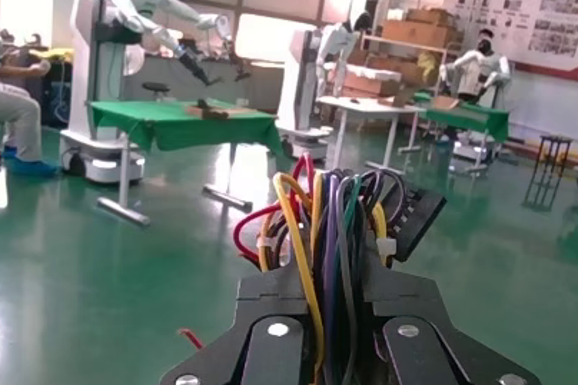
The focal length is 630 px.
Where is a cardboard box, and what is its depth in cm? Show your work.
Position in the image: (415, 33)
Endpoints: (384, 27), (458, 40)
Size in the image = sqrt((458 - 384)^2 + (40 - 27)^2) = 75 px
True size: about 94.4 cm
Distance from the camera = focal length * true size / size in the image = 630 * 94.4 / 75 = 793.0 cm
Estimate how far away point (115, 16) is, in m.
4.495
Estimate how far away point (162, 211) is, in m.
4.125
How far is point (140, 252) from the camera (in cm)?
342.2
